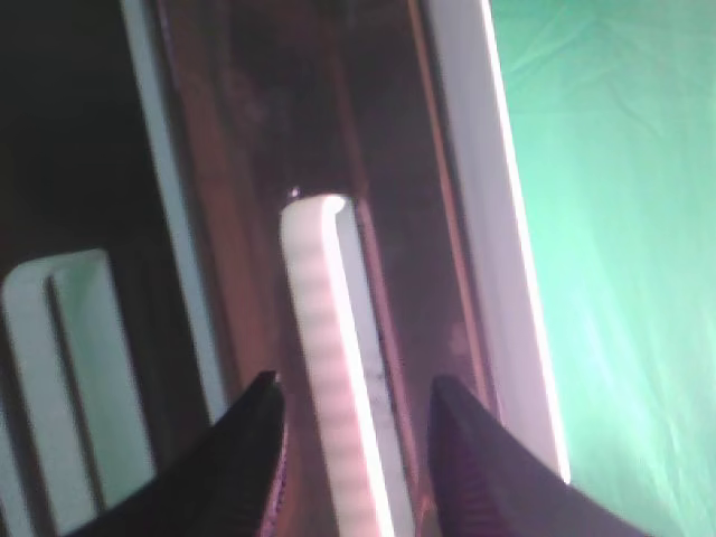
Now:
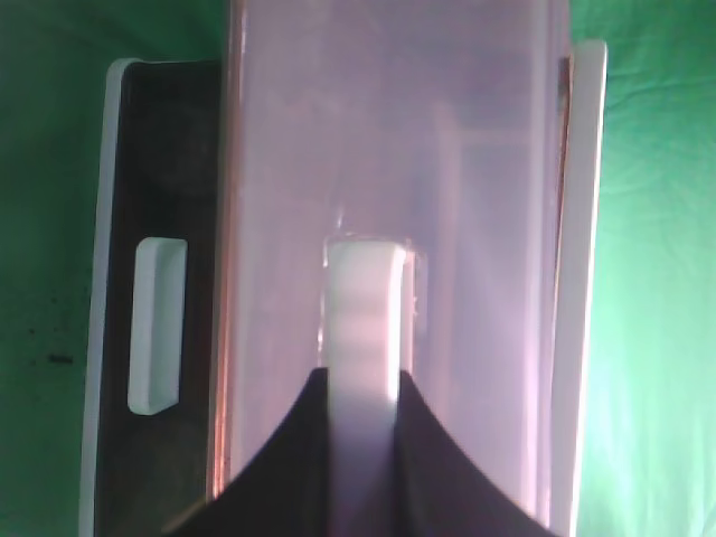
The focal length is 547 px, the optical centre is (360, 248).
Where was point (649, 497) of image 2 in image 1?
[673, 420]
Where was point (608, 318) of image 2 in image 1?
[572, 218]
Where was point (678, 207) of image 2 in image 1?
[626, 51]
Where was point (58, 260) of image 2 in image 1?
out of view
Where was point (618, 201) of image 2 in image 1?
[549, 66]
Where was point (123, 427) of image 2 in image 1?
out of view
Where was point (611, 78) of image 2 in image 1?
out of view
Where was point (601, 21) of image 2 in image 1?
out of view
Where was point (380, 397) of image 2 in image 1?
moved
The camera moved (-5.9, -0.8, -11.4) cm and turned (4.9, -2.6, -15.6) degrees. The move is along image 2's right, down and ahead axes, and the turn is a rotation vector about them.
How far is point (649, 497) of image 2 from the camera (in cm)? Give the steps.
Same point in image 1: (673, 420)
Lens distortion: small
Without the rotation = (673, 420) rotated by (-4.9, 2.6, 15.6) degrees = (651, 565)
Disparity in y = 565 - 497 = 68 px
Pixels from centre = 565 - 248 = 317 px
Depth = (focal length · move down - pixels from centre · move ahead) / disparity = (547 · (-0.8) - 317 · (-11.4)) / 68 = (-437.6 - (-3613.8)) / 68 = 3176.2 / 68 = 46.7 cm
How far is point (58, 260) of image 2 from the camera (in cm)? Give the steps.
Same point in image 1: out of view, so can't triangulate
Depth by eye ≈ 31.8 cm
